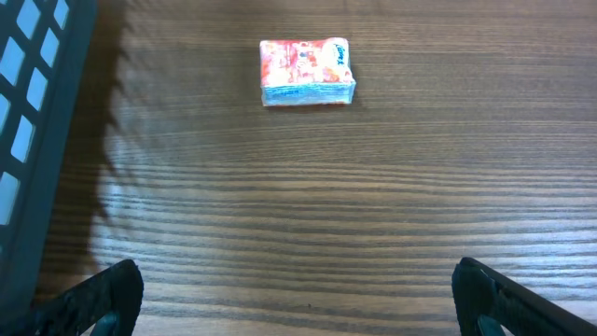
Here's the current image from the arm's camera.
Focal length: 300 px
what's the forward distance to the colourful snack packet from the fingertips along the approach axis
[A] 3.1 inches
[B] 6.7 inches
B
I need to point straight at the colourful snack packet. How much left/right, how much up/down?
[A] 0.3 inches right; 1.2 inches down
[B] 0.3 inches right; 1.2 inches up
B
